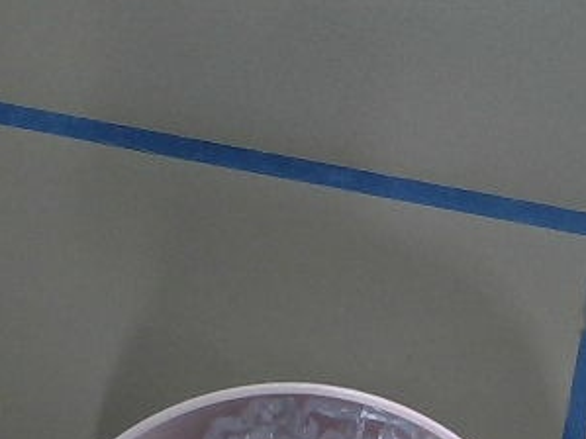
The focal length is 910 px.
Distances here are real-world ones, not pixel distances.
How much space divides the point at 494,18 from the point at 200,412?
0.21 m

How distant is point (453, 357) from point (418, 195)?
0.239 feet

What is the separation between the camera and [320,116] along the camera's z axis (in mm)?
402

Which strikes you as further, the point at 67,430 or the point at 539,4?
the point at 67,430

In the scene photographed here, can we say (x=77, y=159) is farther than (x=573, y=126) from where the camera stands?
Yes

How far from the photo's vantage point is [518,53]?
0.39 metres

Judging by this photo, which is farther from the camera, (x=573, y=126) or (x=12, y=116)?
(x=12, y=116)

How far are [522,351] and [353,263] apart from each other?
83mm

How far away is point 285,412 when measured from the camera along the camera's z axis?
354 mm

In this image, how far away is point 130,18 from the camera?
1.357ft

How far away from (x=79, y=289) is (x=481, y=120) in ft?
0.64

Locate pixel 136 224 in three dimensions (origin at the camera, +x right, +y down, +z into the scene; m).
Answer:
(-0.070, 0.002, 0.414)

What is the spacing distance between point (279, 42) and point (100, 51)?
8.1 cm

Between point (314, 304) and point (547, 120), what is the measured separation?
0.13 metres

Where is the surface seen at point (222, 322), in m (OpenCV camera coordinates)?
(-0.031, 0.045, 0.409)

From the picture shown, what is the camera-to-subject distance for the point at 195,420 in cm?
33.6

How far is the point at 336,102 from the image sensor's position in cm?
40.1

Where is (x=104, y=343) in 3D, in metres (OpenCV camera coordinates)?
(-0.083, 0.055, 0.416)

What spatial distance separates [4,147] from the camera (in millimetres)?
422

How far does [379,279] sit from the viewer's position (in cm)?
39.9

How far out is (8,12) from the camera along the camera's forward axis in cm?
42.1
